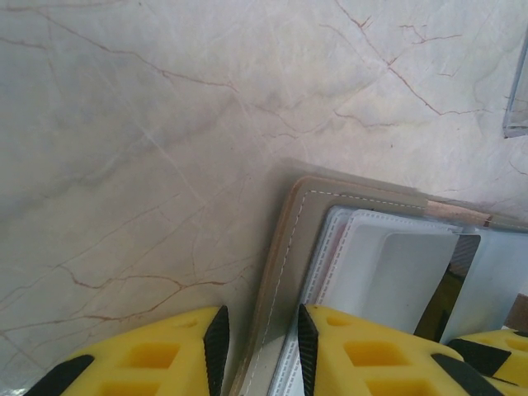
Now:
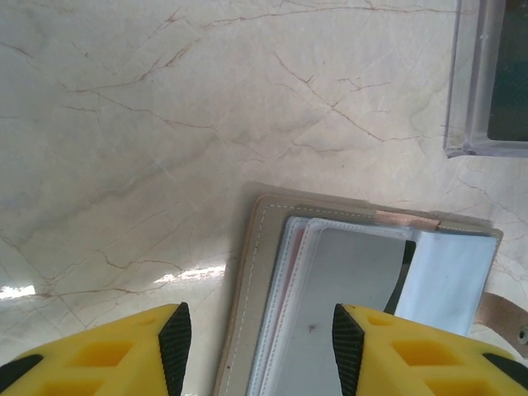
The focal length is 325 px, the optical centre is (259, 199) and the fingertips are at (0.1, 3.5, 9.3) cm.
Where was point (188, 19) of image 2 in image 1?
out of view
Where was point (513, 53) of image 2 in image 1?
out of view
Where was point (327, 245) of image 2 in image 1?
[369, 245]
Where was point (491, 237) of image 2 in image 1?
out of view
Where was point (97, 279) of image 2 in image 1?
[60, 305]
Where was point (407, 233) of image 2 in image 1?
[458, 230]
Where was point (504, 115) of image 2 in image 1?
out of view
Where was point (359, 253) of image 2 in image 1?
[406, 255]
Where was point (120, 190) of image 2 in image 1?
[90, 178]
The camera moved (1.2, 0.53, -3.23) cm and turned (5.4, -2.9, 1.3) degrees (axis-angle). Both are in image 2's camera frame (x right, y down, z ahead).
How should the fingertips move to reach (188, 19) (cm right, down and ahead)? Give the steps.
Same point in image 1: out of view, so can't triangulate
Depth by eye ≈ 9.5 cm
Right of the camera = (x - centre x) × depth / focal length = (188 - 259) × 9.5 / 325 = -2.1 cm
Down from the camera = (y - centre y) × depth / focal length = (19 - 199) × 9.5 / 325 = -5.3 cm
Offset = (right, down, depth) - fingertips = (-2.1, -5.3, 9.5) - (0.1, 3.5, 9.3) = (-2.2, -8.8, 0.2) cm
Would the fingertips close on that exact spot? no
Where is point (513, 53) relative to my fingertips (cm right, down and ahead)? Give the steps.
Same point in image 1: out of view, so can't triangulate
Depth by eye ≈ 14.5 cm
Right of the camera ≈ 11.5 cm
Down from the camera ≈ -6.6 cm
Offset = (right, down, depth) - fingertips = (11.5, -6.6, 14.5) - (0.1, 3.5, 9.3) = (11.4, -10.1, 5.2) cm
Would the fingertips close on that exact spot? no
